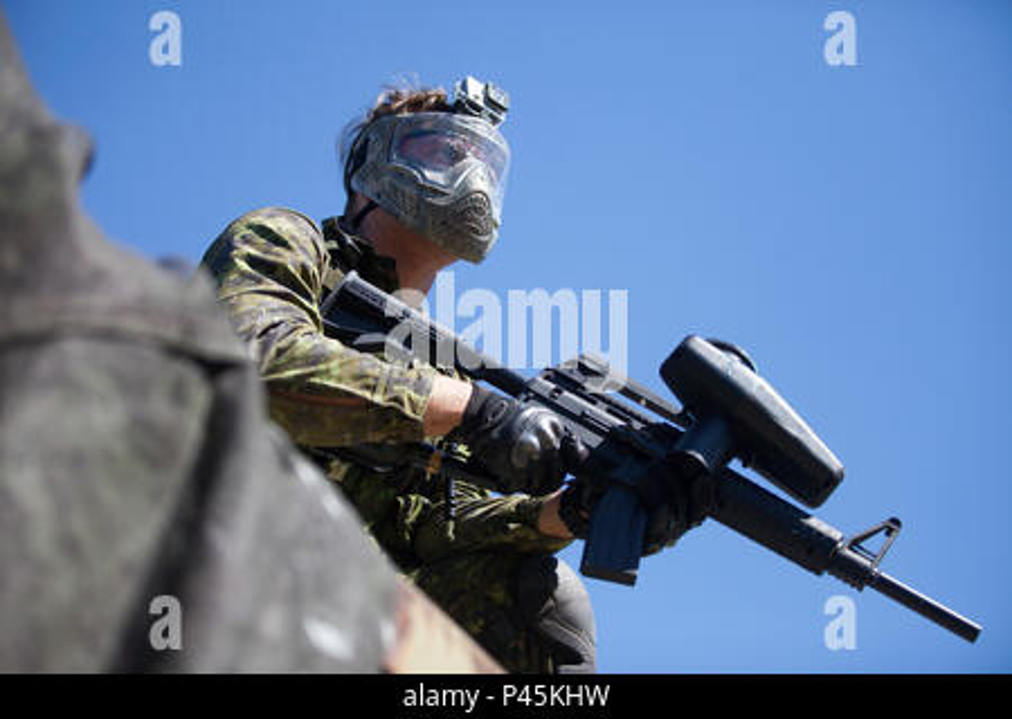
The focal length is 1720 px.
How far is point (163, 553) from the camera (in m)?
1.005
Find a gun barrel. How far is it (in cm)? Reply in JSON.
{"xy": [925, 607], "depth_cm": 217.0}
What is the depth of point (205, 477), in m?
1.012
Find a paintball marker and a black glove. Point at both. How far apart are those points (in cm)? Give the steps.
Paintball marker: at (660, 434), depth ≈ 213.8 cm
Black glove: at (513, 441), depth ≈ 193.7 cm
Difference in the image plane ≈ 18.2 cm
Depth difference = 213.8 - 193.7 = 20.1 cm
Straight-line distance = sqrt(difference in the image plane^2 + depth difference^2) = sqrt(18.2^2 + 20.1^2) = 27.1 cm
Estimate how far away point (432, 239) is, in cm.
237.2
